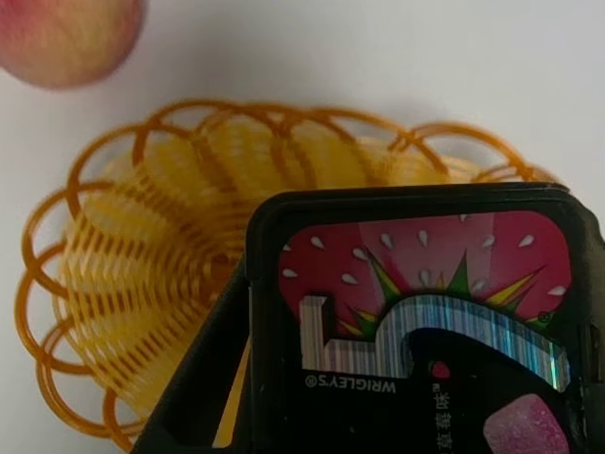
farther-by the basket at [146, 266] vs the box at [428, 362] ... 140 mm
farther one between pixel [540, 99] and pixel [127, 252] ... Pixel [540, 99]
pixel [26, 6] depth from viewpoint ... 209 mm
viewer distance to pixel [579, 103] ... 256 mm
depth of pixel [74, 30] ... 220 mm
